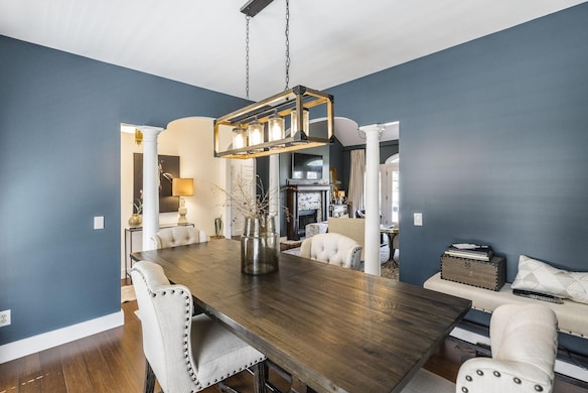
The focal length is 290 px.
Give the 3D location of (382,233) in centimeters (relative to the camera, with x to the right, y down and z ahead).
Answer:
(175, 73, 585)

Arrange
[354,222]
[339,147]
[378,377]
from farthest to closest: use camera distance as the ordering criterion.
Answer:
[339,147]
[354,222]
[378,377]

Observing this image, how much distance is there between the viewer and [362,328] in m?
1.21

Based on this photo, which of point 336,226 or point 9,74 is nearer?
point 9,74

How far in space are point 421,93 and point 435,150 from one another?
597mm

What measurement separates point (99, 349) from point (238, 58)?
2.97 metres

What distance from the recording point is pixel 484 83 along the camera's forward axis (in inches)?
99.8

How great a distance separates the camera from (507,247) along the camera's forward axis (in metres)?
2.46

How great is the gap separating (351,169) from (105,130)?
26.1 feet

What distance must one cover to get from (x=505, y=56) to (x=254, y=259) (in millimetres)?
2592

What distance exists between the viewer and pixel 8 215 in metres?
2.42

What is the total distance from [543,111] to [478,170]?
0.61 metres

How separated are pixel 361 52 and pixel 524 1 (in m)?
1.20

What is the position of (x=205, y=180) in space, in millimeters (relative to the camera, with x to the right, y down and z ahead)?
(-1714, -307, 5655)

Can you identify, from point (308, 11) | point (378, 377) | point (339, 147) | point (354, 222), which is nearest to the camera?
point (378, 377)

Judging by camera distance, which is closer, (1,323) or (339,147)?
(1,323)

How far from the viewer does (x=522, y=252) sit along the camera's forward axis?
7.84 feet

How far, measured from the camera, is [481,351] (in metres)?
1.81

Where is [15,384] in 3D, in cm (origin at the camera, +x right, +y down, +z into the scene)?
(-203, 137, 213)

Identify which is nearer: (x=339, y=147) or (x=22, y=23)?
(x=22, y=23)

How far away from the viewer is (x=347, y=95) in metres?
3.54

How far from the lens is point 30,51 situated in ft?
8.19

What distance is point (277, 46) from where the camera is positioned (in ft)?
8.56
